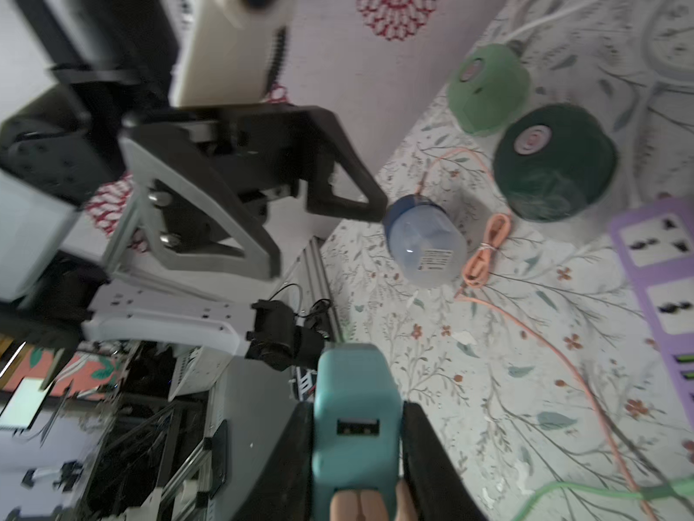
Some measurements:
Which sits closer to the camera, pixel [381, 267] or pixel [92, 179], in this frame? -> Pixel [92, 179].
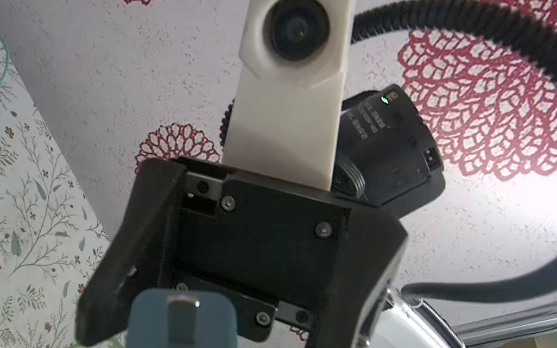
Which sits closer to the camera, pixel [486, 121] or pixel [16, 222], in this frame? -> Pixel [16, 222].
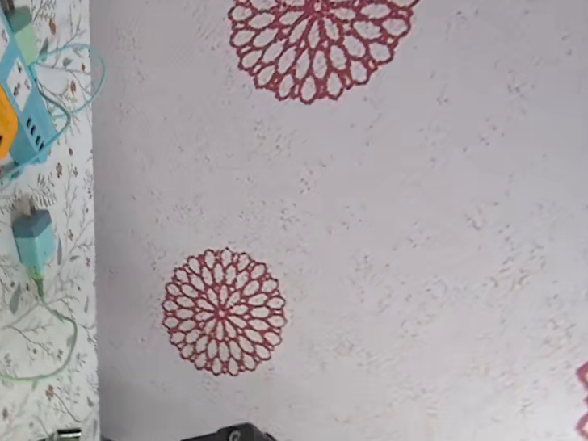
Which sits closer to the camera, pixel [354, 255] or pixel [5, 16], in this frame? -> Pixel [5, 16].
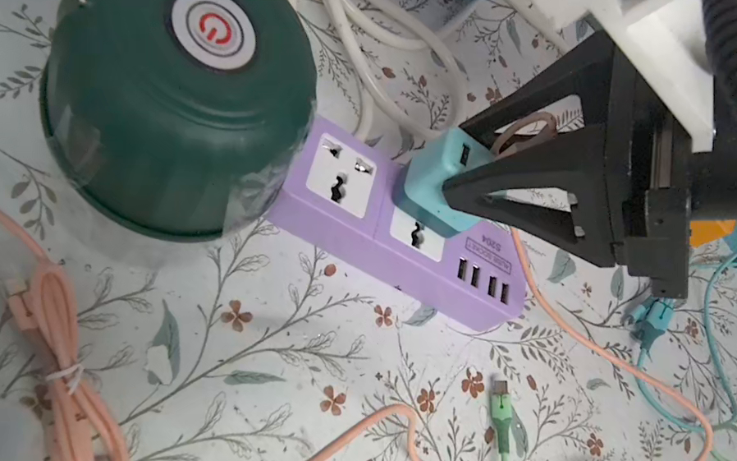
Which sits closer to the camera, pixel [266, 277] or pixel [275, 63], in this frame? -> Pixel [275, 63].
